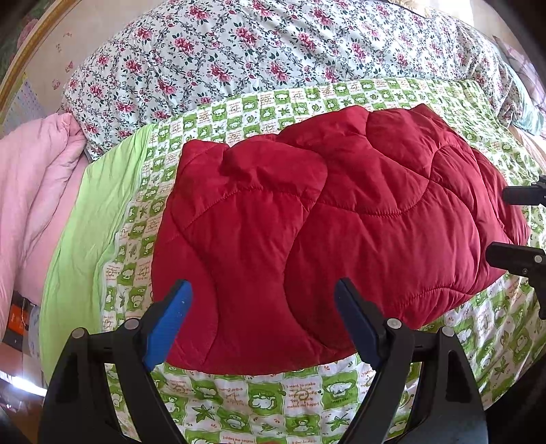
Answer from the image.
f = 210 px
Would you say pixel (x=233, y=89) is behind pixel (x=420, y=326), depth-wise, from the camera's view?
Answer:
Yep.
Would you say pixel (x=144, y=136) is behind pixel (x=297, y=48), depth-wise, from the camera's view?
Answer:
Yep.
Would you say pixel (x=221, y=283) is behind pixel (x=280, y=113), depth-wise, from the camera's view?
Answer:
Nope.
Would pixel (x=221, y=139) be more than 40 inches from the camera in this shot?
Answer:
Nope.
